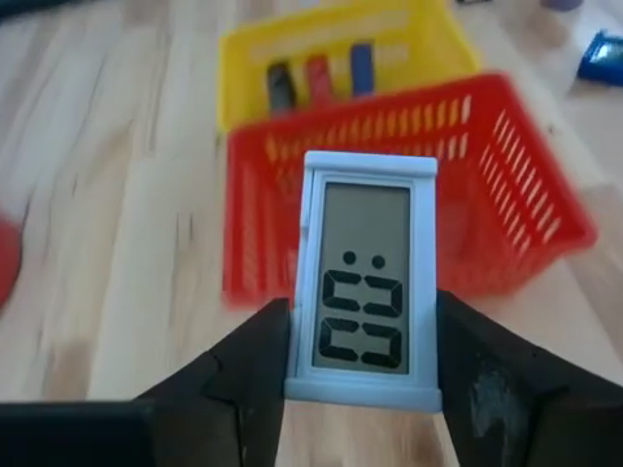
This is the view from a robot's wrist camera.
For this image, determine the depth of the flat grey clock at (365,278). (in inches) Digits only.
3.9
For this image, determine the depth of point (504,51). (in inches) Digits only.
12.6
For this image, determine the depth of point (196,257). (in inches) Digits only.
10.4
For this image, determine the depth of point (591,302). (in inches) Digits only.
7.9
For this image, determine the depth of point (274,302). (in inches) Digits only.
3.9
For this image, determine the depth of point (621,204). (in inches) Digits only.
8.9
